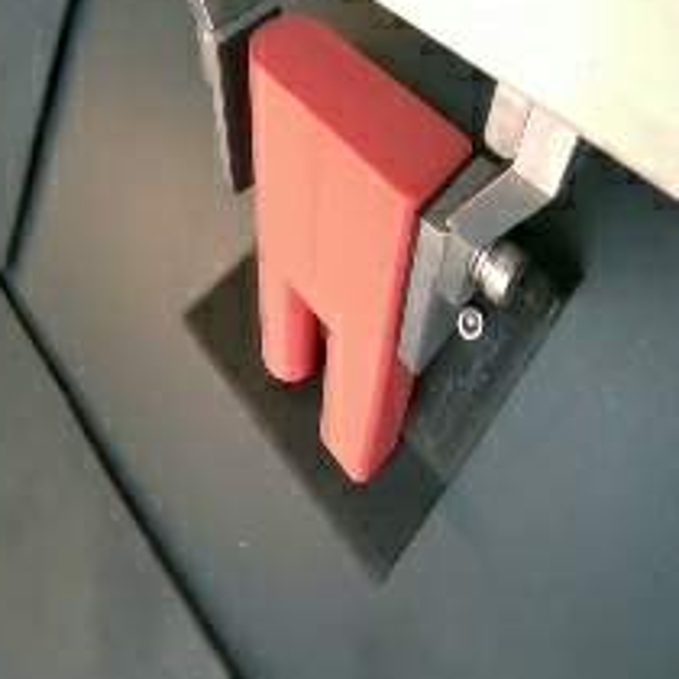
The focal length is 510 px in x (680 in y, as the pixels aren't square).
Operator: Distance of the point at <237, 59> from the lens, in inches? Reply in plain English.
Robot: In camera coordinates, the point at <237, 59> has a depth of 5.6 in.
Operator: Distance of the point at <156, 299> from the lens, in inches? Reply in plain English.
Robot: In camera coordinates, the point at <156, 299> has a depth of 11.1 in.
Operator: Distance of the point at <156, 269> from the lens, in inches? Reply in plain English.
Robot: In camera coordinates, the point at <156, 269> has a depth of 11.0 in.
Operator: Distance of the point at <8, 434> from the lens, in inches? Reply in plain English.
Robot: In camera coordinates, the point at <8, 434> has a depth of 12.2 in.
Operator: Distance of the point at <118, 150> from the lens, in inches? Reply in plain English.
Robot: In camera coordinates, the point at <118, 150> has a depth of 11.2 in.
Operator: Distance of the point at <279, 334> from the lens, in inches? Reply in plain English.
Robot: In camera coordinates, the point at <279, 334> has a depth of 7.7 in.
